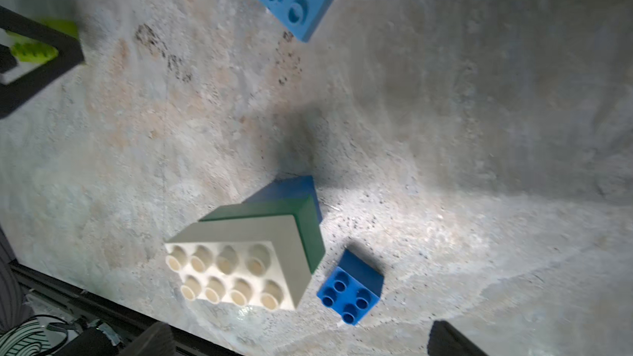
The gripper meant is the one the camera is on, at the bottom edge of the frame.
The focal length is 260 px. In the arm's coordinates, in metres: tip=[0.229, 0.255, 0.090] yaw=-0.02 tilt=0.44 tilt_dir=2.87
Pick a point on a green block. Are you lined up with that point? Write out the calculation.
Green block: pixel (314, 241)
Going straight down, the gripper lands at: (353, 227)
Gap right in the image ≈ -0.009 m
Gap up in the image ≈ 0.014 m (measured in the arm's xy plane; from this camera angle, the point appears below the landing spot)
Image right, in the arm's axes = (cos(yaw), sin(yaw)) = (cos(-0.02), sin(-0.02)) = (1.000, -0.020)
Image up, in the arm's axes = (-sin(yaw), cos(yaw)) = (0.020, 1.000)
Move = gap right * image right + gap up * image up = -0.009 * (1.000, -0.020) + 0.014 * (0.020, 1.000) = (-0.009, 0.014) m
Goal = tip + move = (0.229, 0.255) + (-0.009, 0.014) = (0.220, 0.269) m
Distance to move = sqrt((-0.009)^2 + 0.014^2) = 0.017 m
Lined up (within 0.02 m)? 0.017 < 0.02, so yes
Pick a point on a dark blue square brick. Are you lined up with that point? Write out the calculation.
Dark blue square brick: pixel (349, 293)
Going straight down, the gripper lands at: (353, 227)
Gap right in the image ≈ 0.005 m
Gap up in the image ≈ -0.034 m
Image right, in the arm's axes = (cos(yaw), sin(yaw)) = (cos(-0.02), sin(-0.02)) = (1.000, -0.020)
Image up, in the arm's axes = (-sin(yaw), cos(yaw)) = (0.020, 1.000)
Move = gap right * image right + gap up * image up = 0.005 * (1.000, -0.020) + (-0.034) * (0.020, 1.000) = (0.004, -0.034) m
Goal = tip + move = (0.229, 0.255) + (0.004, -0.034) = (0.233, 0.221) m
Distance to move = sqrt(0.004^2 + (-0.034)^2) = 0.034 m
Lined up (within 0.02 m)? 0.034 >= 0.02, so no
